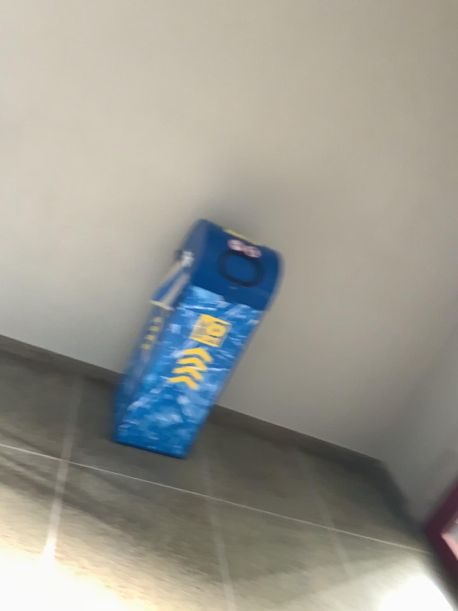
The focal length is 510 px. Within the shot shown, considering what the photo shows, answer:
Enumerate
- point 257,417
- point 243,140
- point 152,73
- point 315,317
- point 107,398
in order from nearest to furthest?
point 152,73
point 243,140
point 107,398
point 315,317
point 257,417

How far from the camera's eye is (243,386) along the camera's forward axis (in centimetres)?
296

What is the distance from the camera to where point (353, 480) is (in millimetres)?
3062

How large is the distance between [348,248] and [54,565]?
77.8 inches

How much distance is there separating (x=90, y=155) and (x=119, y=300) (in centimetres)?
73

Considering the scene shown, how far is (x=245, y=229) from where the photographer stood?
8.54 feet

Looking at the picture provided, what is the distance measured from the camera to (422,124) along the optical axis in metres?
2.53

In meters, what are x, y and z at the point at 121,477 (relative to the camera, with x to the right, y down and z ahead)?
(-0.46, 0.73, 2.16)

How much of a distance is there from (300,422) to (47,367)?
4.96ft

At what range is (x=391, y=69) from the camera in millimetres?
2400

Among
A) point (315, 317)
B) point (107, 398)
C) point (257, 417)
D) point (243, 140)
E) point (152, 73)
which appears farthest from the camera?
point (257, 417)

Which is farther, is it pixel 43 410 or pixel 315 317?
pixel 315 317

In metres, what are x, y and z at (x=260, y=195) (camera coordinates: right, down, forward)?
(0.15, -0.54, 2.54)

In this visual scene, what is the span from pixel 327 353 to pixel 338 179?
1.00 metres

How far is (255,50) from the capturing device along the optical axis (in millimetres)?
2273

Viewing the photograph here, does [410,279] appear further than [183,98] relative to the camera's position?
Yes

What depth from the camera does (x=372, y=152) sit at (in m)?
2.54

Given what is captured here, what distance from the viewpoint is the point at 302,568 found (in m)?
2.18

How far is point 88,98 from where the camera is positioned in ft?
7.33

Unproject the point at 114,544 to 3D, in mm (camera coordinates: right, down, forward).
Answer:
(-416, 865, 1836)

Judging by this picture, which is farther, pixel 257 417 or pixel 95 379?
pixel 257 417

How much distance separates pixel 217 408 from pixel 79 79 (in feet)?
6.02

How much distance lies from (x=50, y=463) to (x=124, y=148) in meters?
1.40
